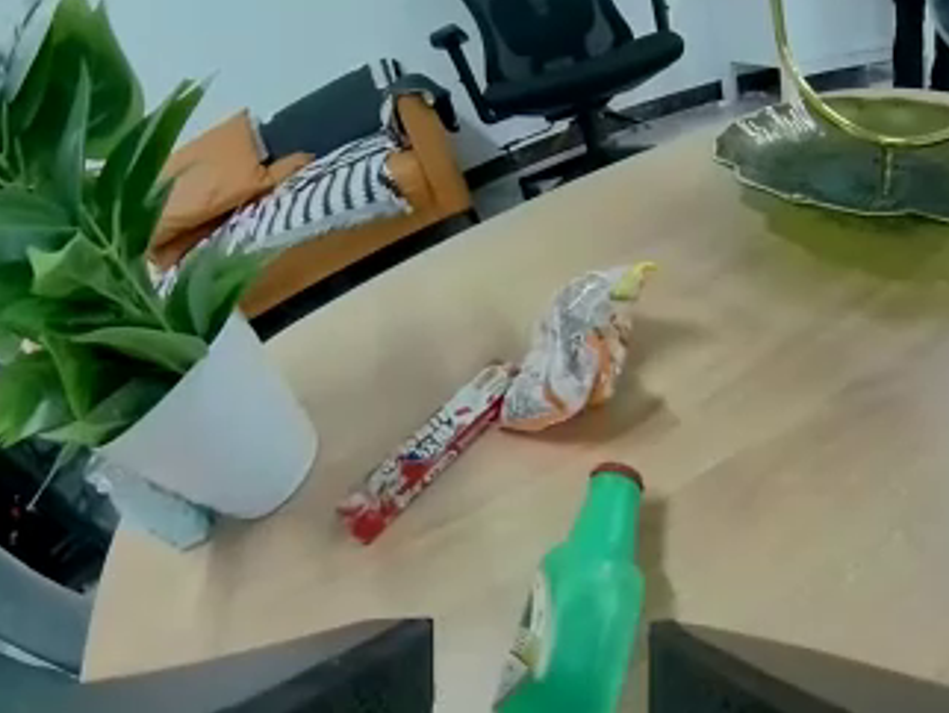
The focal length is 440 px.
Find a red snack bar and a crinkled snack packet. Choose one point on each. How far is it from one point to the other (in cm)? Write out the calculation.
Red snack bar: at (431, 452), depth ≈ 21.4 cm
Crinkled snack packet: at (570, 343), depth ≈ 19.3 cm
Offset across the image ≈ 8.3 cm
Depth offset = 21.4 − 19.3 = 2.1 cm
Total distance = √(offset across the image² + depth offset²) = √(8.3² + 2.1²) = 8.6 cm
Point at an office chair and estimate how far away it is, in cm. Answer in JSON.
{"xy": [555, 13], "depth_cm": 115.6}
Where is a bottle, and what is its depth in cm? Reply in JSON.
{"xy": [579, 608], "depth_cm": 12.2}
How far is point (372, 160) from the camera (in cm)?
119.7
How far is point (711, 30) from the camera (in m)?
1.557
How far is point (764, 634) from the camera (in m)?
0.129
